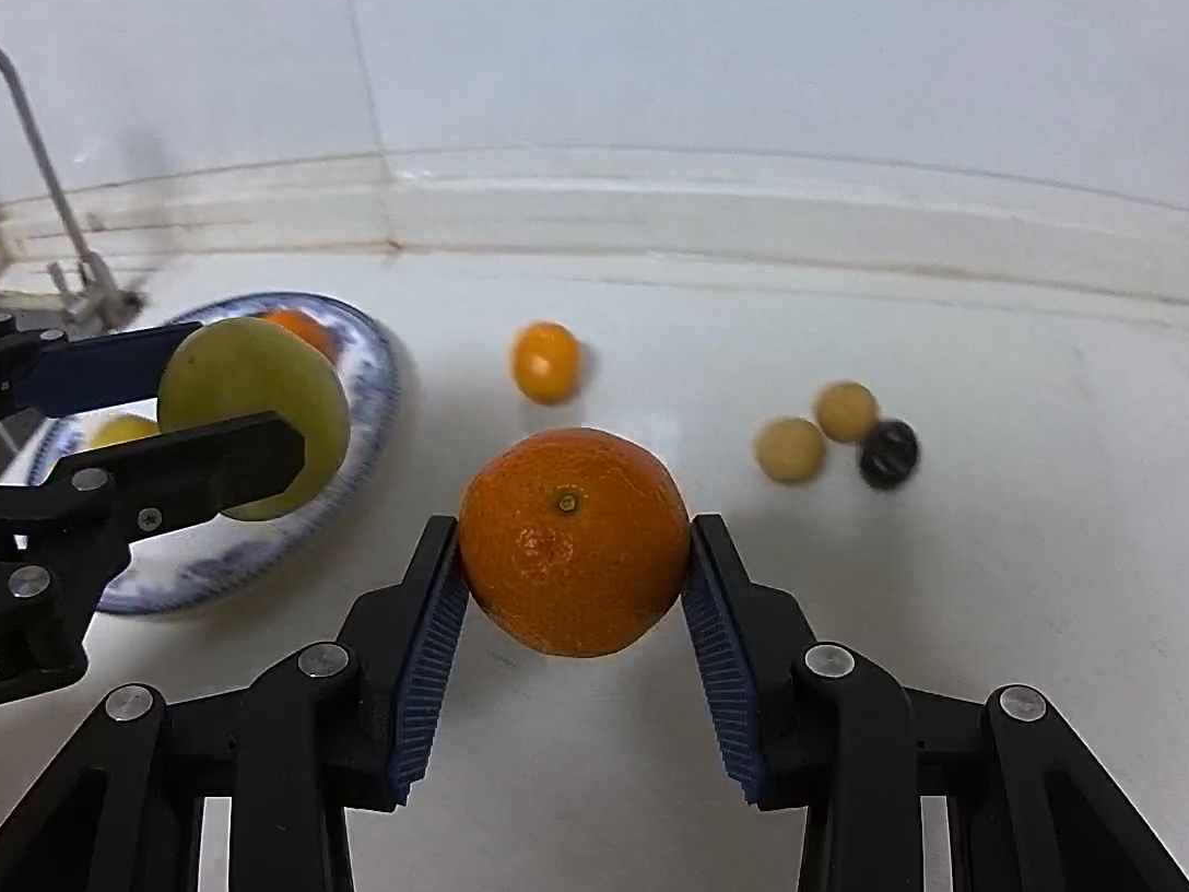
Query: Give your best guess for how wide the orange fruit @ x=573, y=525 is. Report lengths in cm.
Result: around 3.7 centimeters
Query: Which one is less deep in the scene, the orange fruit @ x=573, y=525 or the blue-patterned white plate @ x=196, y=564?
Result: the orange fruit
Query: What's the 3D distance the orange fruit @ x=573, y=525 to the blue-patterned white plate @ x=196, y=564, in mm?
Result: around 214 millimeters
